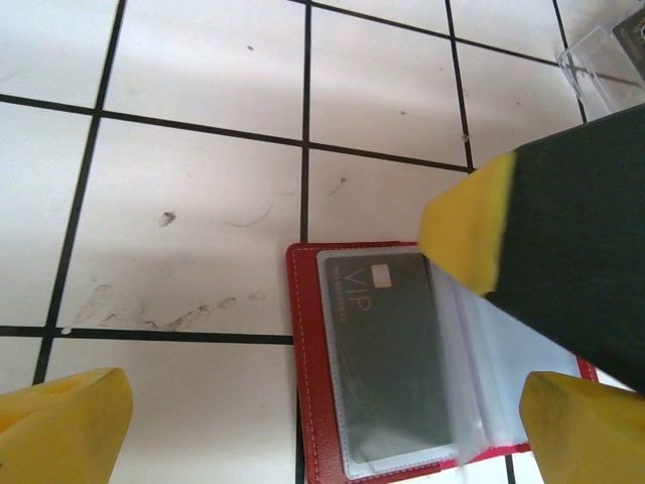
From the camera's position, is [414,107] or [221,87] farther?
[414,107]

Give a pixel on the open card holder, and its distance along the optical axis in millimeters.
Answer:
(304, 404), 164 millimeters

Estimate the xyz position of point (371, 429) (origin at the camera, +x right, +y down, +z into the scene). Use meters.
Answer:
(0.021, 0.076, 0.164)

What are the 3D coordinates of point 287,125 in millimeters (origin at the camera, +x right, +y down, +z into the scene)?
(-17, -62, 209)

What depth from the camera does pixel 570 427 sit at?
0.254 ft

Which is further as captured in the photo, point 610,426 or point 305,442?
point 305,442

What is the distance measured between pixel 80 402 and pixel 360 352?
11.7 centimetres

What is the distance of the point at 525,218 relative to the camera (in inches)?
3.39

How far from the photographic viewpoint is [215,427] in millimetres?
157

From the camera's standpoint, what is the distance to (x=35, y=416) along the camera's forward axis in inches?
2.66

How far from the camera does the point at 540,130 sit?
0.854ft

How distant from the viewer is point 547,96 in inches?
10.75

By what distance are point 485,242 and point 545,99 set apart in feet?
0.78

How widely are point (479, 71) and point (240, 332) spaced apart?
22.6 centimetres

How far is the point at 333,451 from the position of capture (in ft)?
0.53

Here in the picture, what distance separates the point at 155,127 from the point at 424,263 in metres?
0.14

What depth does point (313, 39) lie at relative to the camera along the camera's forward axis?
0.23 meters

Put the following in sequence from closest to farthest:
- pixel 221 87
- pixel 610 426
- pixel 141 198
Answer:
pixel 610 426
pixel 141 198
pixel 221 87
